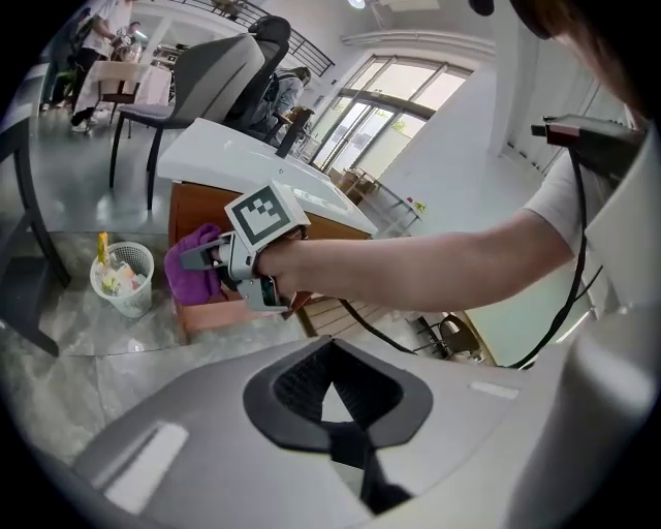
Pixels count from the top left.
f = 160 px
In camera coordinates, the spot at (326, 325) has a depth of 1.02 m.
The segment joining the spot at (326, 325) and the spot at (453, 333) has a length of 1.53 m.
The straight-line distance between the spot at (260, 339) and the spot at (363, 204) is 2.68 m.
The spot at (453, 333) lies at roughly 1.41 m from the camera.
